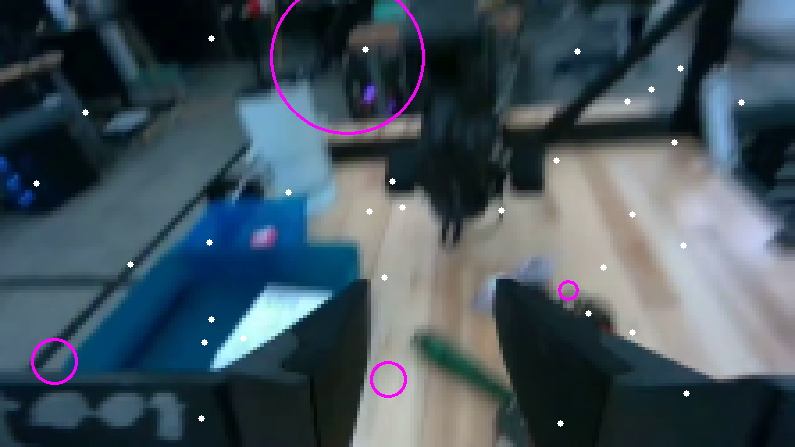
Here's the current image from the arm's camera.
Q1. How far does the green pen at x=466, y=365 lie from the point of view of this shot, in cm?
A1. 36.7

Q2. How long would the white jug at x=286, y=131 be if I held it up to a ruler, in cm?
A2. 19.9

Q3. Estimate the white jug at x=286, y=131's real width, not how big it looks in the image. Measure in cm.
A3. 10.8

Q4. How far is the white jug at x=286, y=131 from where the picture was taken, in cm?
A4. 56.5

